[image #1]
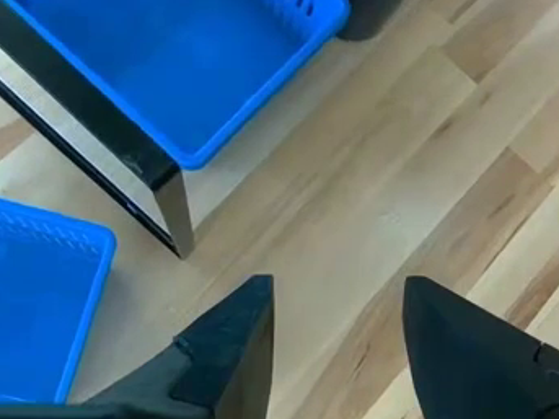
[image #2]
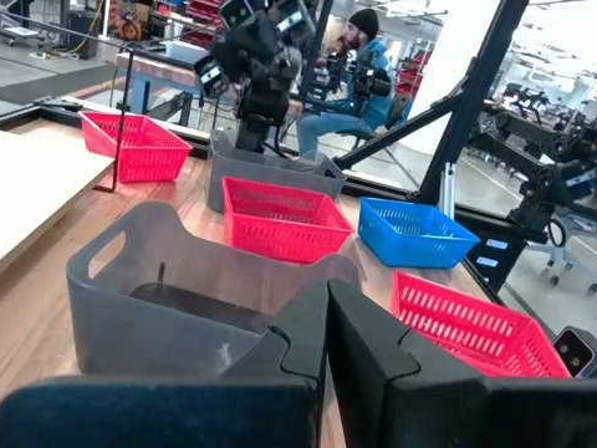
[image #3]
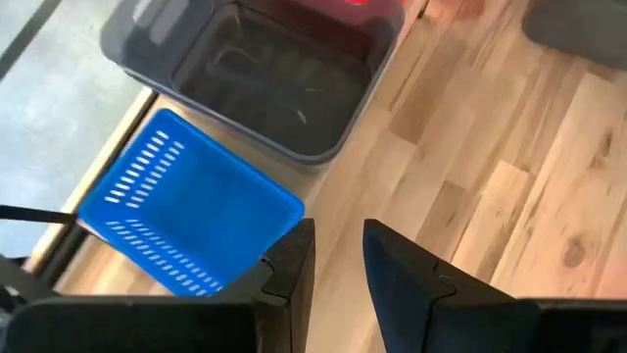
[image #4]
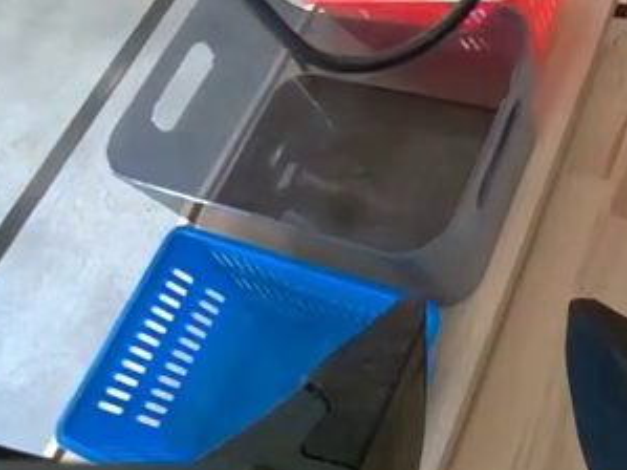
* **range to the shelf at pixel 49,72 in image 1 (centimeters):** 15.5
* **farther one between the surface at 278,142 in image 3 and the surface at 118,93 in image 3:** surface at 118,93 in image 3
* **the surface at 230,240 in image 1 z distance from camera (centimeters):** 33.3
